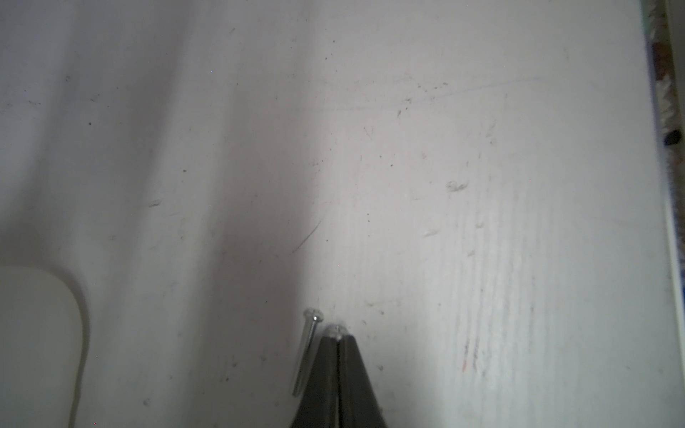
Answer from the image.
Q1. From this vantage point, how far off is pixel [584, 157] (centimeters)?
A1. 9.9 centimeters

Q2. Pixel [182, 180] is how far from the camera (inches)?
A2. 5.3 inches

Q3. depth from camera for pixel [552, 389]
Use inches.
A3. 3.4 inches

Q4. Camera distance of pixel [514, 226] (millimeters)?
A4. 99 millimeters

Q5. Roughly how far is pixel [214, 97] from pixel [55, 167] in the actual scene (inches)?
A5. 4.5 inches

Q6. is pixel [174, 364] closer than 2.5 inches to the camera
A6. No

